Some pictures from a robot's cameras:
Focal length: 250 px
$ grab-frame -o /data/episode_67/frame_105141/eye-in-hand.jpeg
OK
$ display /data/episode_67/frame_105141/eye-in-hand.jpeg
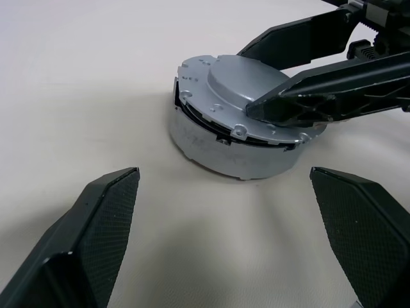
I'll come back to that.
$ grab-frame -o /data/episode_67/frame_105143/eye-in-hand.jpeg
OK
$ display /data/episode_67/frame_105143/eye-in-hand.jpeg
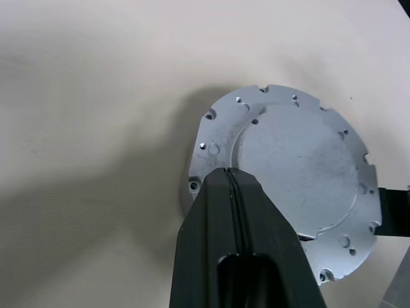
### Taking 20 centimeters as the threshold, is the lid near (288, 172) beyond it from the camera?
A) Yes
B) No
B

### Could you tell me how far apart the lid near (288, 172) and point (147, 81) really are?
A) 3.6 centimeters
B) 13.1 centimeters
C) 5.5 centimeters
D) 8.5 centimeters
D

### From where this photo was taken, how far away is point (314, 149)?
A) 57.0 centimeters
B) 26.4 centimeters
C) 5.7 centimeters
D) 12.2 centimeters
D

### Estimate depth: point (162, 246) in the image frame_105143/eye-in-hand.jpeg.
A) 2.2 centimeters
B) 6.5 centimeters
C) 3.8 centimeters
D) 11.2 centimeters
D

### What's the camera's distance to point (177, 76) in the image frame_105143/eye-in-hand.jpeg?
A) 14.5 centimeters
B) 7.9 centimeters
A

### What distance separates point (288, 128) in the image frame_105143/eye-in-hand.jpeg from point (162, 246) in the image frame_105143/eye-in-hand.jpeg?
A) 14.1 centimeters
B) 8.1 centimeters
B

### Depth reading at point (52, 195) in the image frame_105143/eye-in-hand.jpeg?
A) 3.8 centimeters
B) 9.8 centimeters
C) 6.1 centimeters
B

